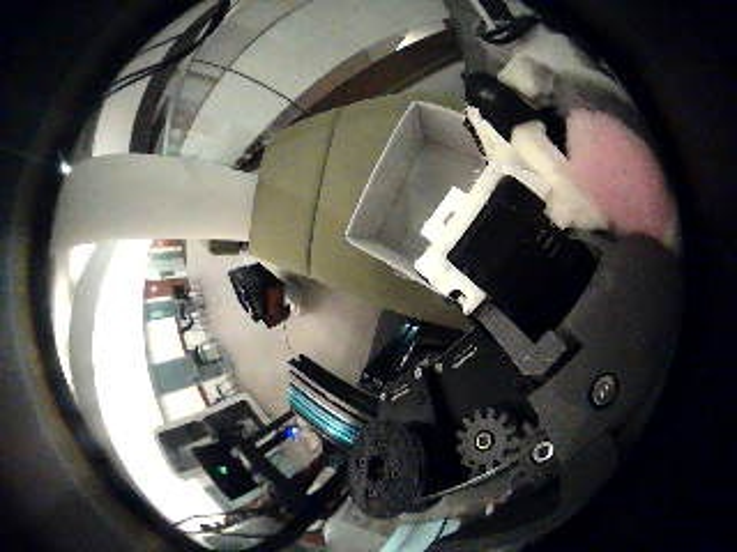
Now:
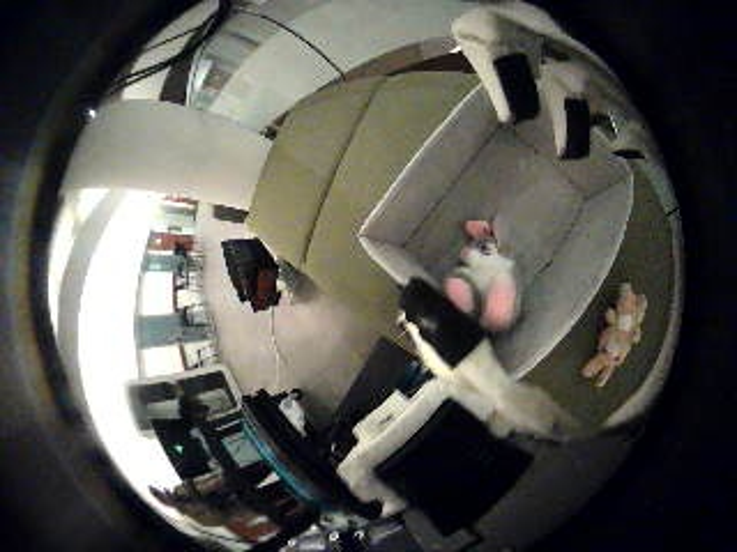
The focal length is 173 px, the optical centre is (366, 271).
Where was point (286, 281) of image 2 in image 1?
[291, 298]
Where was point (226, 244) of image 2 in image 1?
[233, 273]
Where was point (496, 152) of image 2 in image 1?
[427, 158]
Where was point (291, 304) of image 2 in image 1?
[300, 316]
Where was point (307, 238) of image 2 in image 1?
[307, 249]
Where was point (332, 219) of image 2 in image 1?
[325, 231]
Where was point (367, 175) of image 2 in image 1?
[343, 194]
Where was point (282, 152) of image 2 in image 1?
[268, 187]
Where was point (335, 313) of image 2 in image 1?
[341, 312]
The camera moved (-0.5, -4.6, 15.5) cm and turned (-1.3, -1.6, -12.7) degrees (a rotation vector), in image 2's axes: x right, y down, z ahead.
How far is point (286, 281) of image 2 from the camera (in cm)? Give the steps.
Same point in image 1: (291, 298)
Lens distortion: small
Without the rotation = (291, 298) rotated by (1.3, 1.6, 12.7) degrees = (293, 277)
Shift in x = 293 - 286 = 7 px, too small to triangulate
Depth ≈ 132.5 cm
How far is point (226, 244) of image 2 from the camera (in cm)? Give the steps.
Same point in image 1: (233, 273)
Lens distortion: too large to triangulate
Depth ≈ 88.9 cm
